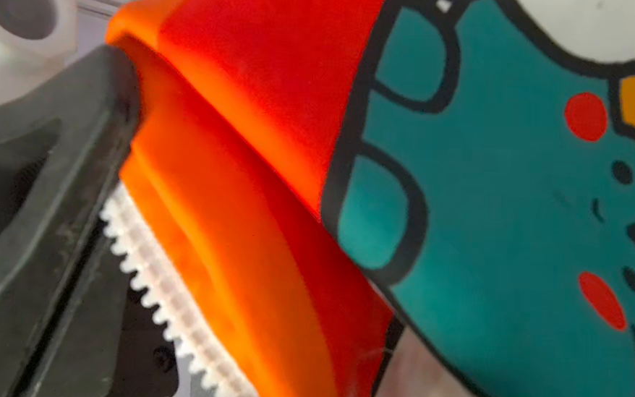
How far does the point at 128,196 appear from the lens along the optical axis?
0.086m

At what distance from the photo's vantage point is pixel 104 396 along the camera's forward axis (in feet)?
0.409

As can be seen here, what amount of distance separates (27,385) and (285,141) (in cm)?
8.3

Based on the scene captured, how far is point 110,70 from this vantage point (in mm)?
84

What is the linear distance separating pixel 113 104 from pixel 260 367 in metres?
0.047

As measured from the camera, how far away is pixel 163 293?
0.273ft

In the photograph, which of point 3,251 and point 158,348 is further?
point 158,348

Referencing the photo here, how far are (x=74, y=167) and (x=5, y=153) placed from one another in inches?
1.43

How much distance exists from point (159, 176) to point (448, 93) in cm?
5.1

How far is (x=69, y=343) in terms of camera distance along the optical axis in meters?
0.104

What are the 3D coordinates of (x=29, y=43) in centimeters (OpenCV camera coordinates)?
(-9.4, -4.7, 15.8)

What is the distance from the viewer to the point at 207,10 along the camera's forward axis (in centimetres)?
8.3

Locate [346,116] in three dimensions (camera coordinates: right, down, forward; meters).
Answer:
(0.005, -0.012, 0.080)

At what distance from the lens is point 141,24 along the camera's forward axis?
86 millimetres

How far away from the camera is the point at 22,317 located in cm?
9.2

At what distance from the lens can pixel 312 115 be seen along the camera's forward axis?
79mm

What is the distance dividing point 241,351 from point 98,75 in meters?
0.051

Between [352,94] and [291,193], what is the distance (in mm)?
18

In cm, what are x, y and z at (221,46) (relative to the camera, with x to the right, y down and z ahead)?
(-1.6, -2.3, 8.1)
